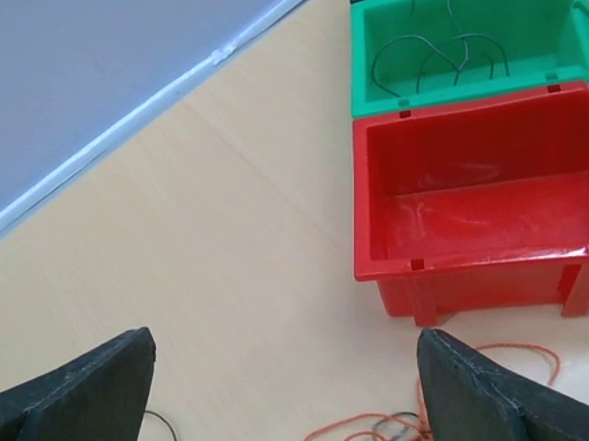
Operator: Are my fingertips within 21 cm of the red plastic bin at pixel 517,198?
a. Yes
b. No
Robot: b.
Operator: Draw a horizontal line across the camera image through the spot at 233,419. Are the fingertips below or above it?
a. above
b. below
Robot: a.
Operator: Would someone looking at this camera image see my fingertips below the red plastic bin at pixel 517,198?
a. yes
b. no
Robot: a.
